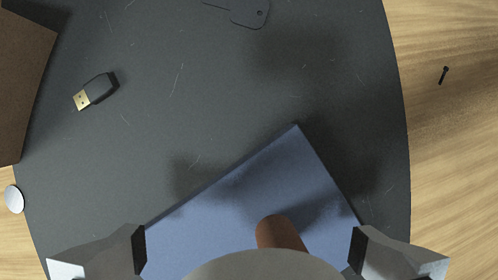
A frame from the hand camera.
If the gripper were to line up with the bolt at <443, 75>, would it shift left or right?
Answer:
Relative to the end effector, the bolt at <443, 75> falls on the right.
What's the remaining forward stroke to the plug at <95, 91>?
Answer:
In the pointing direction, the distance still to close between the jaws and the plug at <95, 91> is 5.5 centimetres.
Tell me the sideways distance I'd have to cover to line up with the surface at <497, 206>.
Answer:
The horizontal offset in the image from the tool tip to the surface at <497, 206> is 27.2 centimetres to the right.
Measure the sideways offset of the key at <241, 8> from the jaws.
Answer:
To be in line with the key at <241, 8>, the fingertips should slide 0.2 centimetres to the left.
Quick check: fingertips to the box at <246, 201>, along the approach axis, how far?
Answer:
To be level with the box at <246, 201>, the gripper must still advance 4.4 centimetres.
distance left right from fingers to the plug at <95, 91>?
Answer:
The lateral move that lines the hand up with the plug at <95, 91> is 10.2 centimetres to the left.
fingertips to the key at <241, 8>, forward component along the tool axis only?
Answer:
Ignoring sideways offset, the key at <241, 8> is ahead of the fingertips along the approach axis by 6.4 centimetres.
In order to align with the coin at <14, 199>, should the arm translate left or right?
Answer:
Relative to my fingers, the coin at <14, 199> is on my left.
